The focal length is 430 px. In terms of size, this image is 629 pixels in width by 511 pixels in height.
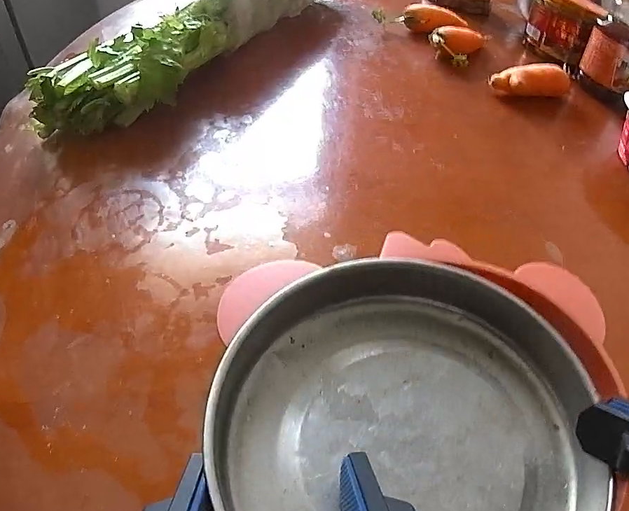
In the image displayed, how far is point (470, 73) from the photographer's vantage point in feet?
1.206

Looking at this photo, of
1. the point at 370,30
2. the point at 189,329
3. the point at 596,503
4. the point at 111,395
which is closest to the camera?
the point at 596,503

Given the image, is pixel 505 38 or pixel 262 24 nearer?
pixel 262 24

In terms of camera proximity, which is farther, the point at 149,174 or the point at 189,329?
the point at 149,174

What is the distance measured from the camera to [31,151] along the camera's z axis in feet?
0.885

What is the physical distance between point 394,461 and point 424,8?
1.484ft

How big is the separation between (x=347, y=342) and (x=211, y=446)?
6.4 centimetres

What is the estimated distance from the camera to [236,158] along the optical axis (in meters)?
0.257

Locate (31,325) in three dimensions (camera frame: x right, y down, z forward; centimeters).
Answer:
(-14.0, 2.8, 17.8)

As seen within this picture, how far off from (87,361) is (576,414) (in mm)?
203

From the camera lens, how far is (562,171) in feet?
0.930

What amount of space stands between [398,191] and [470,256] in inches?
2.22

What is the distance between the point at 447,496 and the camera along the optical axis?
0.391 feet

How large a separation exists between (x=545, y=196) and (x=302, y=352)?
213 mm

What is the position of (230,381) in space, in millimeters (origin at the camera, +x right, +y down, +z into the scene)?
(-25, 37, 123)

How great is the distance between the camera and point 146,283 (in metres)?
0.196

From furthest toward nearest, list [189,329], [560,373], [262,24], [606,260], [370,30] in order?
[370,30], [262,24], [606,260], [189,329], [560,373]

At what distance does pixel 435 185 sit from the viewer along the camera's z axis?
0.253m

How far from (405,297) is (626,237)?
21.1 centimetres

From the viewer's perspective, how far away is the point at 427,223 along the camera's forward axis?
231mm

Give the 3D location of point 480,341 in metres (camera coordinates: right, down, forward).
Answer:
(0.064, 0.030, 0.154)

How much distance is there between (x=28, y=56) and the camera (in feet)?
2.186
